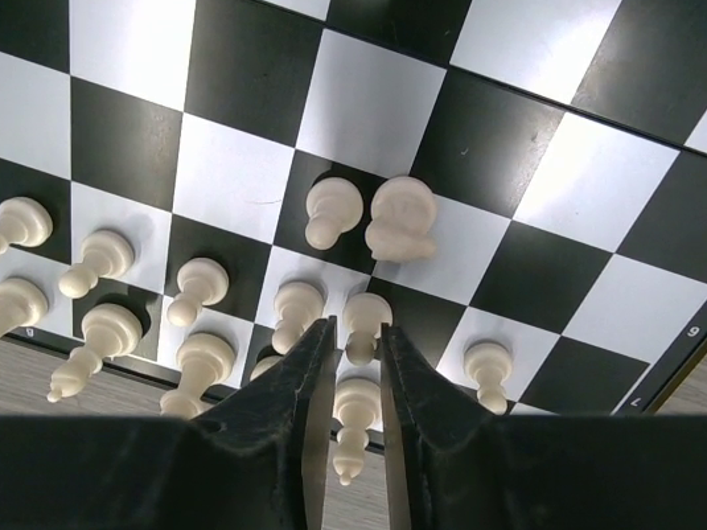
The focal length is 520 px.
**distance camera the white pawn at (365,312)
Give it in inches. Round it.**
6 inches

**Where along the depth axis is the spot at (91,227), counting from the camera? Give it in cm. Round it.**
16 centimetres

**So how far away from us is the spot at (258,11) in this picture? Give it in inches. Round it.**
5 inches

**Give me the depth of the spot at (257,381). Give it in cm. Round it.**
10 centimetres

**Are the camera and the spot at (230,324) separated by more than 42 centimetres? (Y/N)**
N

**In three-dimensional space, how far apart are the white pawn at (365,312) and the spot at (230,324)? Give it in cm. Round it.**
5 centimetres

